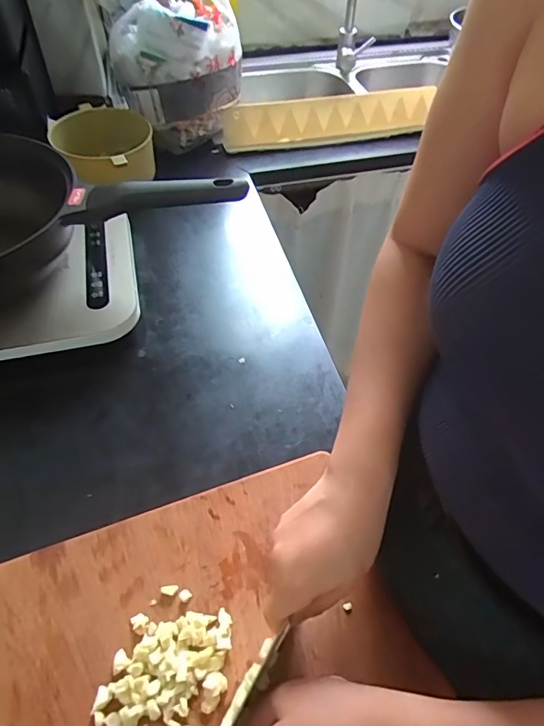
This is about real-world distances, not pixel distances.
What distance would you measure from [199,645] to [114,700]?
0.069m

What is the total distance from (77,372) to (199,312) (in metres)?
0.176

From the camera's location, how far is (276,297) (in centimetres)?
67.9

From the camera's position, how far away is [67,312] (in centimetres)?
56.7

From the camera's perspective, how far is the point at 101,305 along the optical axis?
58.4 cm

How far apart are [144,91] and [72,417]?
587mm

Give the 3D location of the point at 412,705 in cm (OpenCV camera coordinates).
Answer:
(8.6, 21.0, 28.4)

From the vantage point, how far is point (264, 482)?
45.9 cm

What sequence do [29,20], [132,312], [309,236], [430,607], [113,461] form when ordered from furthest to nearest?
[309,236] > [29,20] > [132,312] > [113,461] > [430,607]

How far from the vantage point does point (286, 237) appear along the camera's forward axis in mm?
1017

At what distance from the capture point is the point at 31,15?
795mm

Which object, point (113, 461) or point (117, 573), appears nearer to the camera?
point (117, 573)

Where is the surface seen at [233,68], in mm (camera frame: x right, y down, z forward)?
(-72, -556, 873)

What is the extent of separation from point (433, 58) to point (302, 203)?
2.270 ft

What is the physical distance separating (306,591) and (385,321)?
20.4 centimetres

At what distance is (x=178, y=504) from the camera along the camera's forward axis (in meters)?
0.442

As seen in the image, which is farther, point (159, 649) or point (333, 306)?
point (333, 306)

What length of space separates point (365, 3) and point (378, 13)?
74 millimetres

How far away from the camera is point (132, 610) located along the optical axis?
384mm

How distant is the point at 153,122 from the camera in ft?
2.757

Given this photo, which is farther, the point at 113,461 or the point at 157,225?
the point at 157,225

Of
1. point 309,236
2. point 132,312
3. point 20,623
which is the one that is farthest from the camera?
point 309,236

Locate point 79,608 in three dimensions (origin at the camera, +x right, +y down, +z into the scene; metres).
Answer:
(-0.159, 0.203, 0.383)
